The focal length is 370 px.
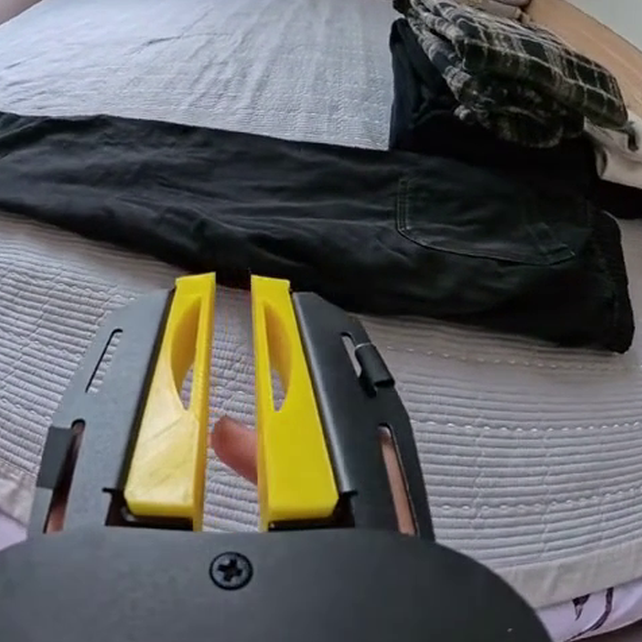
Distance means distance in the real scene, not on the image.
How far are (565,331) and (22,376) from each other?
1.991 feet

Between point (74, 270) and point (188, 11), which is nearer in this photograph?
point (74, 270)

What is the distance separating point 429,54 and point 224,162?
1.278 feet

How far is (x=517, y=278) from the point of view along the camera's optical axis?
0.385 metres

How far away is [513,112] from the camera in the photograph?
0.489m

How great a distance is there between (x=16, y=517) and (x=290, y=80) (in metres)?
0.885

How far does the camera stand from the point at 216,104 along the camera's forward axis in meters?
0.636

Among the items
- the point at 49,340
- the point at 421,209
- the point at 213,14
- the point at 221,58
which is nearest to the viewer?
the point at 49,340

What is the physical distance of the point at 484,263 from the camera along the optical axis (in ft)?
1.278

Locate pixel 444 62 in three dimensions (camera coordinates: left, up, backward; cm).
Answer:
(-21.1, 38.3, -48.8)

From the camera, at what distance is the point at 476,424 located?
36.1 cm

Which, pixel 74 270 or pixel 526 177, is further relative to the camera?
pixel 526 177

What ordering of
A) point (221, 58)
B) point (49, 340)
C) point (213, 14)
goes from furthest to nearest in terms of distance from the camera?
point (213, 14), point (221, 58), point (49, 340)

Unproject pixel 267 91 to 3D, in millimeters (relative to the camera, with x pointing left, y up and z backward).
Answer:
(93, 472, -679)

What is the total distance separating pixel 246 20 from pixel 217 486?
4.214 ft

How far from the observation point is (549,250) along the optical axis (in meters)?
0.407

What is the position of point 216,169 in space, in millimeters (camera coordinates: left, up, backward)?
(145, 217, -495)

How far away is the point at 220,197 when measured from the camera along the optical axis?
46.4cm

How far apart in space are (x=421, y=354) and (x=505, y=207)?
23.9cm

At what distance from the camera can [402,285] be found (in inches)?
15.23

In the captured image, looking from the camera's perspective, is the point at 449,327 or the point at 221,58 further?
the point at 221,58

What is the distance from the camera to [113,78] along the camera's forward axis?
682 mm

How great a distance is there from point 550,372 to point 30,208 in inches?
28.41
